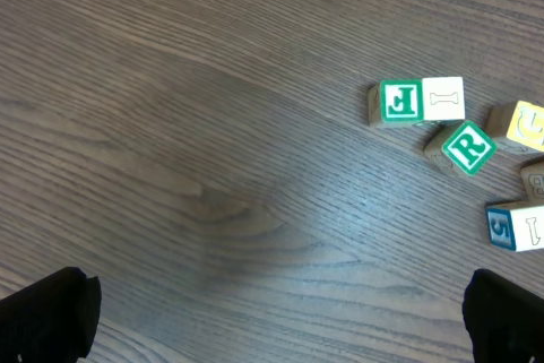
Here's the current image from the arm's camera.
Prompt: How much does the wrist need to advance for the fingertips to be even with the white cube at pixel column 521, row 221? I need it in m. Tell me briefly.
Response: Looks like 0.138 meters.

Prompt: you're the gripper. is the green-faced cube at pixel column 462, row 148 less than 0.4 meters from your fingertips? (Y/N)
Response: Y

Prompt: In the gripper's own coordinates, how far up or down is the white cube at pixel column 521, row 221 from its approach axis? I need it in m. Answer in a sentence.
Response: The up/down offset of the white cube at pixel column 521, row 221 from the tool axis, in gripper coordinates, is 0.077 meters down.

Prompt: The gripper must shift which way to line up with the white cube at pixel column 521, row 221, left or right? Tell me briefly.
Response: The white cube at pixel column 521, row 221? right.

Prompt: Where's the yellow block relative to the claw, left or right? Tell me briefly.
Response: Confirmed: right.

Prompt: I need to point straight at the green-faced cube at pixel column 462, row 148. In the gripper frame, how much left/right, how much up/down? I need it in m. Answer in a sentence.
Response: Go 0.136 meters to the right and 0.033 meters down.

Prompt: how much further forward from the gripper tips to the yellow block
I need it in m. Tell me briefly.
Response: About 0.172 meters.

